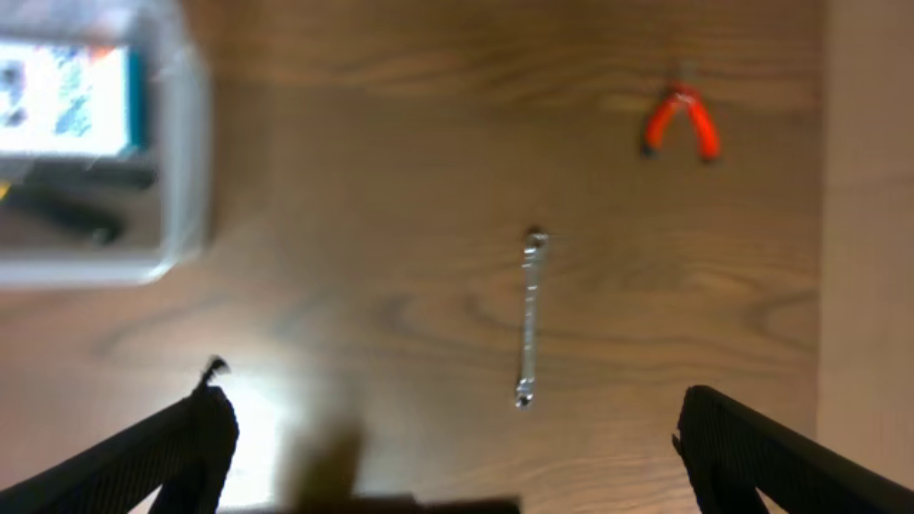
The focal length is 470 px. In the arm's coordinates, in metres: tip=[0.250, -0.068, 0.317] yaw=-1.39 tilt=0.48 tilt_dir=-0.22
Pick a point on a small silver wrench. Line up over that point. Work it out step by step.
Small silver wrench: at (534, 249)
Spot straight below the gripper: (380, 297)
Gap right in the image ≈ 0.145 m
Gap up in the image ≈ 0.046 m
Image right, in the arm's axes = (cos(yaw), sin(yaw)) = (cos(-1.39), sin(-1.39)) = (0.180, -0.984)
Image up, in the arm's axes = (-sin(yaw), cos(yaw)) = (0.984, 0.180)
Move = gap right · image right + gap up · image up = 0.145 · (0.180, -0.984) + 0.046 · (0.984, 0.180) = (0.071, -0.134) m
New position = tip + move = (0.250, -0.068) + (0.071, -0.134) = (0.321, -0.202) m
Distance to move = √(0.071² + (-0.134)²) = 0.152 m
Lined up to begin with (within 0.02 m)? 0.152 ≥ 0.02, so no
